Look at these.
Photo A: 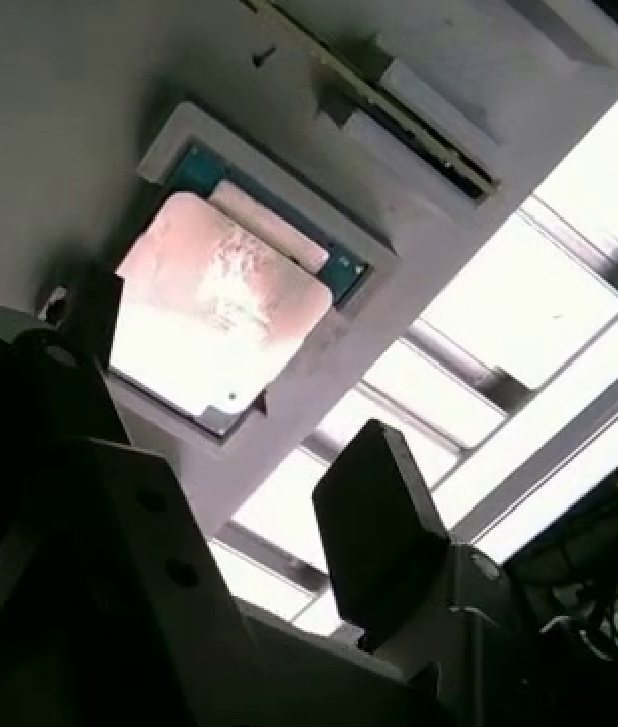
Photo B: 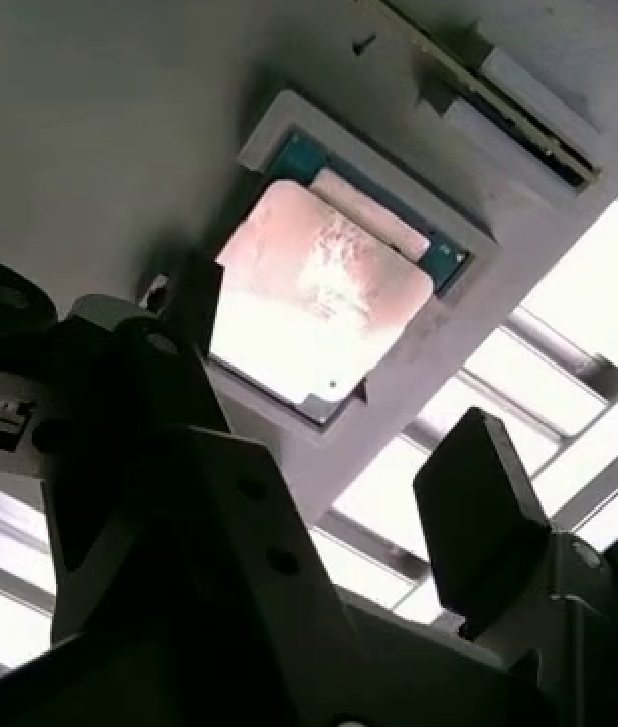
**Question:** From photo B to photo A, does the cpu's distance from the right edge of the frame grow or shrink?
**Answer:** grow

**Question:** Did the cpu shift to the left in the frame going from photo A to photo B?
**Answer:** no

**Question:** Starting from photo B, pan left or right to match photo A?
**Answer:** right

